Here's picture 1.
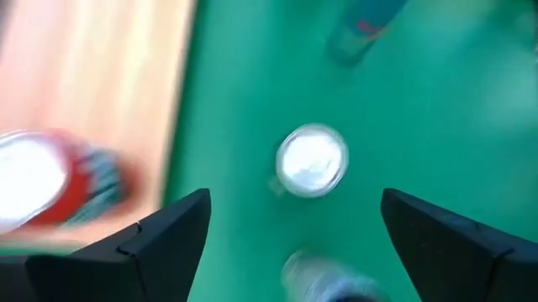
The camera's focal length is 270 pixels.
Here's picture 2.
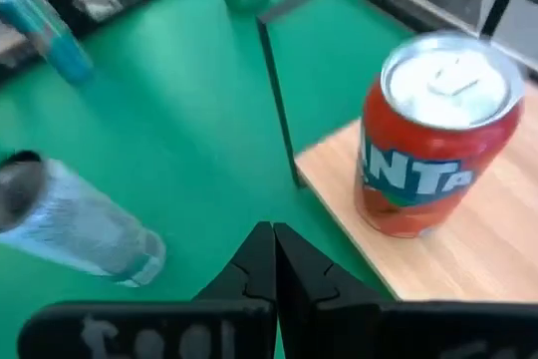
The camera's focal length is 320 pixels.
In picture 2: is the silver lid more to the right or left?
Right
